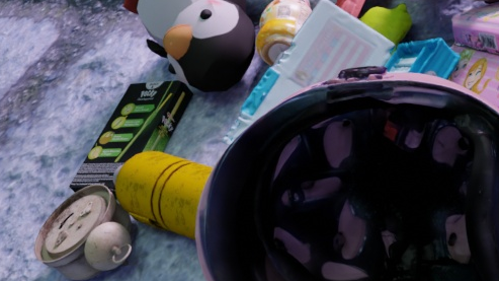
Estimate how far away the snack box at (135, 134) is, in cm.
103.5
